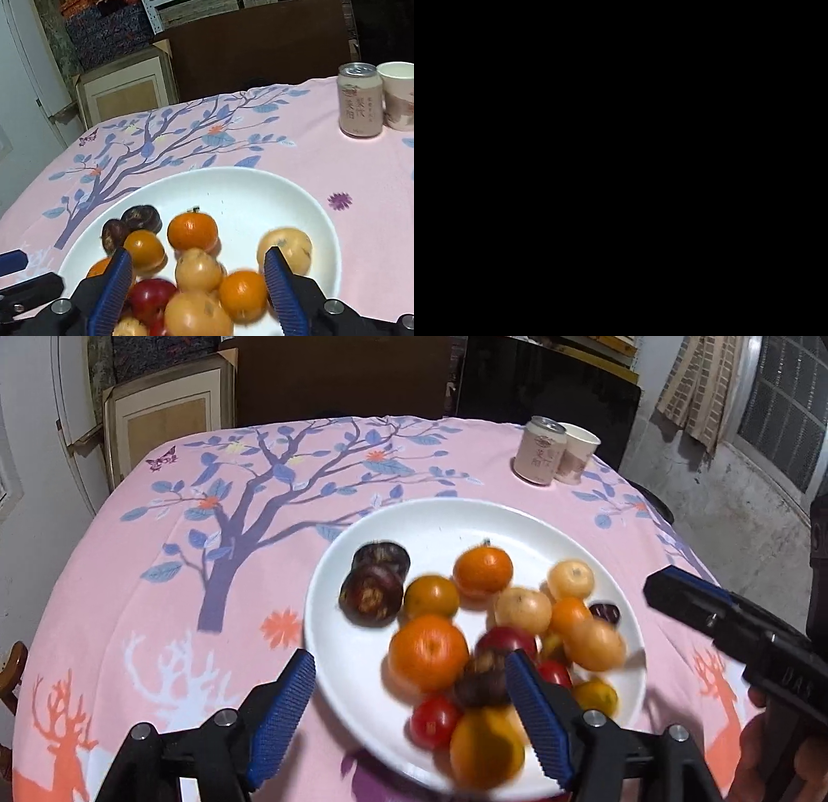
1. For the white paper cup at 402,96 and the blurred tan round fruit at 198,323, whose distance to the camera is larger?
the white paper cup
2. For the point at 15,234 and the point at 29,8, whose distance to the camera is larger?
the point at 29,8
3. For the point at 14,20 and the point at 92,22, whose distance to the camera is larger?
the point at 92,22
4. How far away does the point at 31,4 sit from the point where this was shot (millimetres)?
1174mm
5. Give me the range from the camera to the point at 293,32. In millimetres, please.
1071mm
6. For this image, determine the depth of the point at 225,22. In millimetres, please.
1141mm
